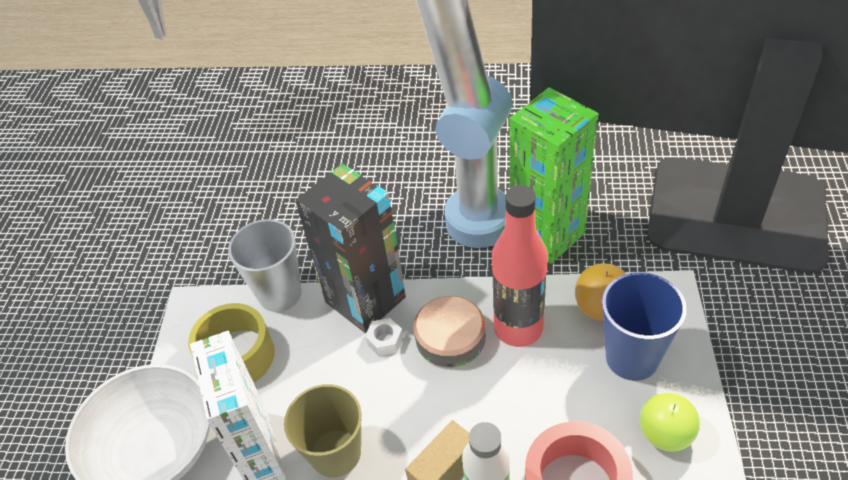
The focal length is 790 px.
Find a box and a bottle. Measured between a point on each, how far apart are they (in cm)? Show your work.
Box: pixel (554, 165), depth ≈ 89.7 cm
Bottle: pixel (519, 272), depth ≈ 84.2 cm
Offset across the image ≈ 12.7 cm
Depth offset = 89.7 − 84.2 = 5.5 cm
Straight-line distance = √(offset across the image² + depth offset²) = √(12.7² + 5.5²) = 13.8 cm
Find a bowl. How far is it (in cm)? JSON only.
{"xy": [139, 427], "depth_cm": 91.5}
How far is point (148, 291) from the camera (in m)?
1.054
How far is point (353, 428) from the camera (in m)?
0.873
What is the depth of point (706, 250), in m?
1.010
